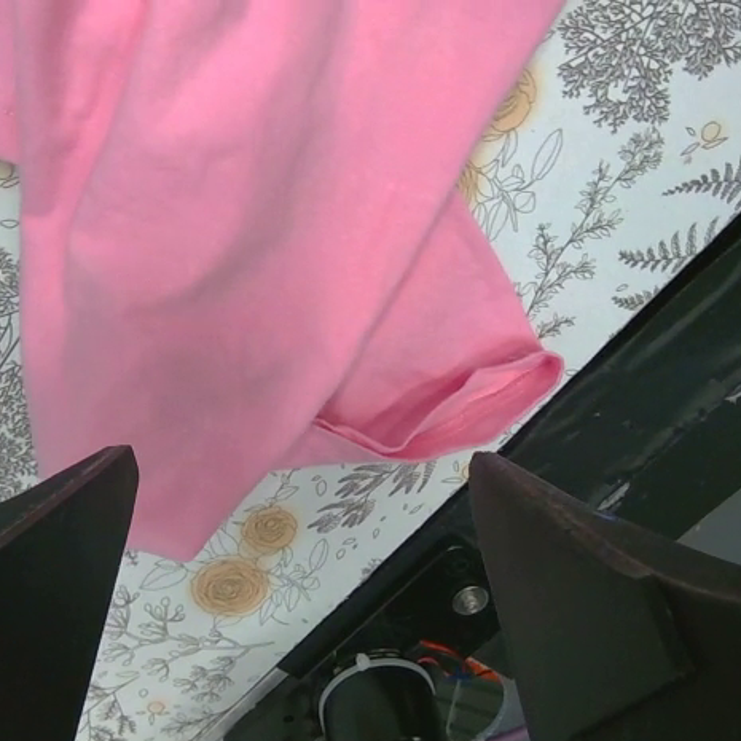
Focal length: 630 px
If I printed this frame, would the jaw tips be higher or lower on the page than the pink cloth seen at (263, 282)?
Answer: Lower.
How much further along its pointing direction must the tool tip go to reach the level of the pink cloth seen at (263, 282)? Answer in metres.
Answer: 0.090 metres.
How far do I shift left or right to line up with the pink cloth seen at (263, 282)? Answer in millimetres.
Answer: 14 millimetres left.
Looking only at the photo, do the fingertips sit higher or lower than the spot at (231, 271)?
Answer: Lower.
